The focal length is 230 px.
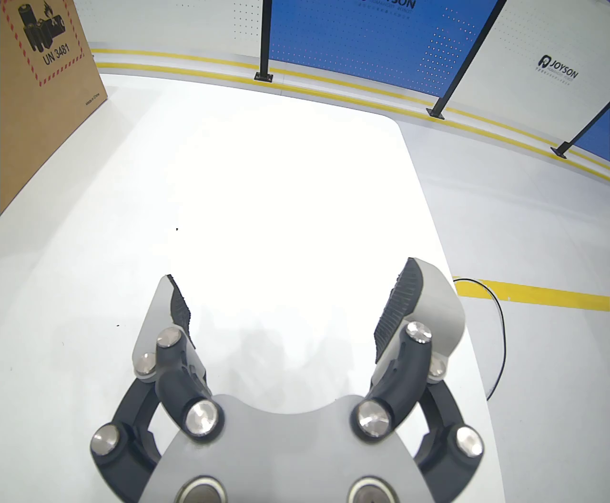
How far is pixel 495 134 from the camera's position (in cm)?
193.1

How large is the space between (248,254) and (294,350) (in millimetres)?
98

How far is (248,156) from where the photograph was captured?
0.991 ft

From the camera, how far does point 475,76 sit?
1709 mm

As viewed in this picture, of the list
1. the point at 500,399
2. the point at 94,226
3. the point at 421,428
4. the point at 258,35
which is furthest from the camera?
the point at 258,35

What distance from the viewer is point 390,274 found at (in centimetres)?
23.6

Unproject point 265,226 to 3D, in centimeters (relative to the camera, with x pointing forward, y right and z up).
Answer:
(24.8, -3.9, 2.7)

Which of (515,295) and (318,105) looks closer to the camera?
(318,105)

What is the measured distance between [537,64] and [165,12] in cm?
279.4

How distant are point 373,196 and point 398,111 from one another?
200.5 centimetres

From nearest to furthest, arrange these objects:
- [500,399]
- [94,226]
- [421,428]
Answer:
[421,428], [94,226], [500,399]

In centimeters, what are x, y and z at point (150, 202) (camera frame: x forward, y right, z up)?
(24.2, -16.0, 5.4)

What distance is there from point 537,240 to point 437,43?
153.3 centimetres

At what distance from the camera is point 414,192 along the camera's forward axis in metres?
0.312

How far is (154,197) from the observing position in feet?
0.805

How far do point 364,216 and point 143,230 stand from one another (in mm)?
236

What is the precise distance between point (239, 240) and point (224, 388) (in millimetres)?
128

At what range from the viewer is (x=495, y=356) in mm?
865

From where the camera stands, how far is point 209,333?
0.610 ft

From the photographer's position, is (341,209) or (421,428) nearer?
(421,428)

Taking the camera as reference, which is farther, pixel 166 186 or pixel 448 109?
pixel 448 109

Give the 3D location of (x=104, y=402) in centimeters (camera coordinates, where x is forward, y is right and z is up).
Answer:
(15.2, -13.5, -10.2)

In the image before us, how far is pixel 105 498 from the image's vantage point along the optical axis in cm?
12.5
